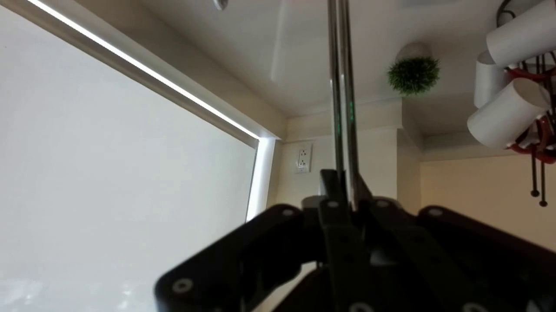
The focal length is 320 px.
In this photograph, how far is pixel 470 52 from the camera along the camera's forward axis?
2.565 ft

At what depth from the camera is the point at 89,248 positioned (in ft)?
2.40

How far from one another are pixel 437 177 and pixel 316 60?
0.68 m

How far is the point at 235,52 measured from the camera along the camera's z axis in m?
0.89

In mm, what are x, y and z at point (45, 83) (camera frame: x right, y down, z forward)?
(-498, -158, 678)

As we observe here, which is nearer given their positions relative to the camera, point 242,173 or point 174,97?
point 174,97

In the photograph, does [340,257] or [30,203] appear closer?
[340,257]

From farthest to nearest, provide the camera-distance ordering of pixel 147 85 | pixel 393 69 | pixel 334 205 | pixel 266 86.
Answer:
pixel 266 86
pixel 147 85
pixel 393 69
pixel 334 205

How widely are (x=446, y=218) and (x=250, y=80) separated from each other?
37.30 inches

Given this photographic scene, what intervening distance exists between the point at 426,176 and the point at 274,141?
1.943 ft

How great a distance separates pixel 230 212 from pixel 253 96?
402 millimetres

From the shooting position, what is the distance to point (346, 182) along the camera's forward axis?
154 mm

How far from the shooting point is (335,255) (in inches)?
3.52

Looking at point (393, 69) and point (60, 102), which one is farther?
point (393, 69)

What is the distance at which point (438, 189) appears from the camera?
117.9cm

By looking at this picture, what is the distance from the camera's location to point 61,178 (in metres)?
0.69

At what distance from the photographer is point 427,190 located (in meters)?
1.20

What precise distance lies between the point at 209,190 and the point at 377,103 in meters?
0.61

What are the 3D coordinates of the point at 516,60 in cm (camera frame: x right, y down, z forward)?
(42.3, -17.3, 57.0)

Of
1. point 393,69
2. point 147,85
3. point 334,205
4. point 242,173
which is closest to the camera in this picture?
point 334,205

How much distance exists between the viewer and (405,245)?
9.4cm

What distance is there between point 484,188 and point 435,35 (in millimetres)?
633

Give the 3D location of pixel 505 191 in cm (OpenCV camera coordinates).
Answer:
(75.2, 11.5, 106.5)
